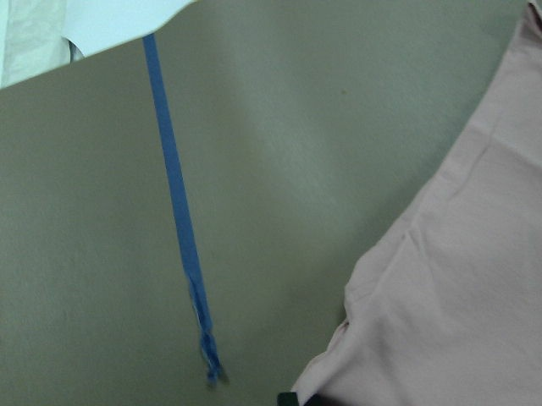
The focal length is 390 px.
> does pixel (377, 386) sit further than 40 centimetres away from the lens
No.
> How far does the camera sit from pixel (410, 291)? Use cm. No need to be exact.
19 centimetres.
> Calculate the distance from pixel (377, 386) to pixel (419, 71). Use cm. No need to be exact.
19 centimetres.
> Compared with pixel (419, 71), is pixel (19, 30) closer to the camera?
No.
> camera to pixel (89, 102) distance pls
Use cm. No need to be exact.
29 centimetres.
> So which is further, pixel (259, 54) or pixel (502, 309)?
Pixel (259, 54).
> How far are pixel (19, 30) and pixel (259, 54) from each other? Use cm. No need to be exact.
42 centimetres.
